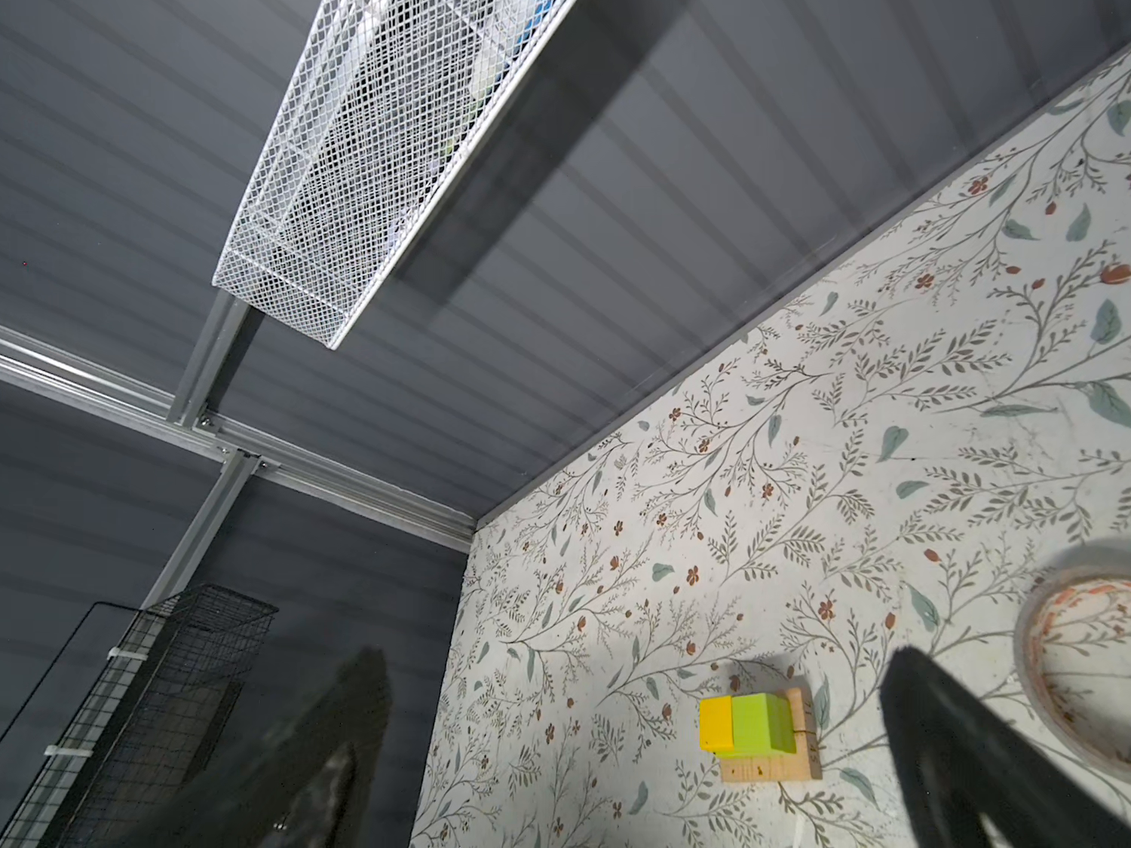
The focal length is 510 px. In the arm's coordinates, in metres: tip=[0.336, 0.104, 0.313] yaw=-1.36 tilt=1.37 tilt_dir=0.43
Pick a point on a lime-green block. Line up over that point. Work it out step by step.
Lime-green block: pixel (760, 711)
Spot straight below the gripper: (1092, 835)
Offset right in the image ≈ -0.144 m
Offset up in the image ≈ 0.070 m
Image right, in the arm's axes = (cos(yaw), sin(yaw)) = (cos(-1.36), sin(-1.36)) = (0.209, -0.978)
Image up, in the arm's axes = (-sin(yaw), cos(yaw)) = (0.978, 0.209)
Move = offset right × image right + offset up × image up = -0.144 × (0.209, -0.978) + 0.070 × (0.978, 0.209) = (0.038, 0.155) m
Goal = tip + move = (0.336, 0.104) + (0.038, 0.155) = (0.374, 0.259) m
Length of the move = √(0.038² + 0.155²) = 0.160 m
Lined up before moving (within 0.02 m)? 0.160 ≥ 0.02, so no
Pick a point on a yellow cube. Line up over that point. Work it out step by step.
Yellow cube: pixel (715, 711)
Spot straight below the gripper: (1092, 835)
Offset right in the image ≈ -0.182 m
Offset up in the image ≈ 0.078 m
Image right, in the arm's axes = (cos(yaw), sin(yaw)) = (cos(-1.36), sin(-1.36)) = (0.209, -0.978)
Image up, in the arm's axes = (-sin(yaw), cos(yaw)) = (0.978, 0.209)
Move = offset right × image right + offset up × image up = -0.182 × (0.209, -0.978) + 0.078 × (0.978, 0.209) = (0.038, 0.194) m
Goal = tip + move = (0.336, 0.104) + (0.038, 0.194) = (0.374, 0.298) m
Length of the move = √(0.038² + 0.194²) = 0.198 m
Lined up before moving (within 0.02 m)? 0.198 ≥ 0.02, so no
